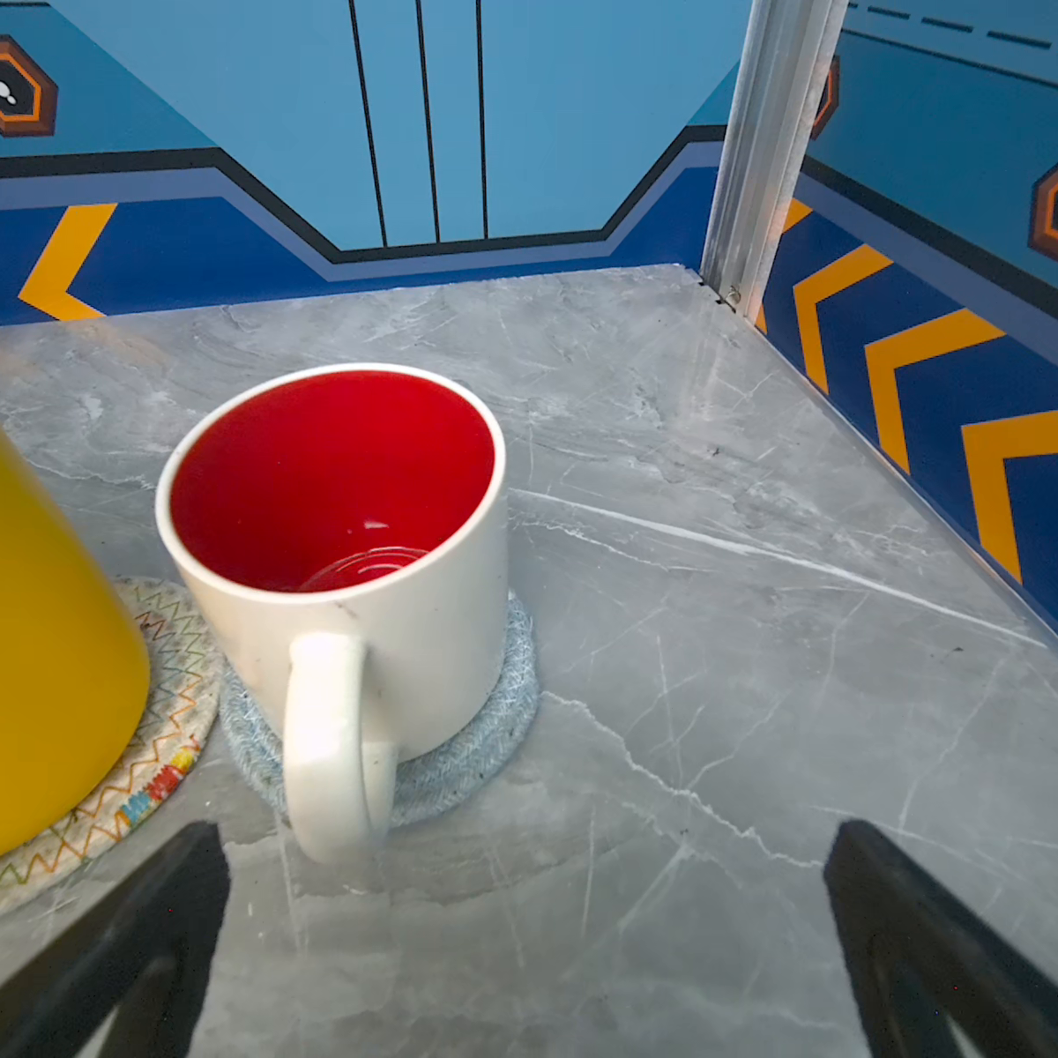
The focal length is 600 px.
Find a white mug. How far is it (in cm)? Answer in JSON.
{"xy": [329, 494], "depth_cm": 19.4}
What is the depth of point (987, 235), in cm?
29.5
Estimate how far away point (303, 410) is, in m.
0.178
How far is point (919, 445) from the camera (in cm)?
35.4
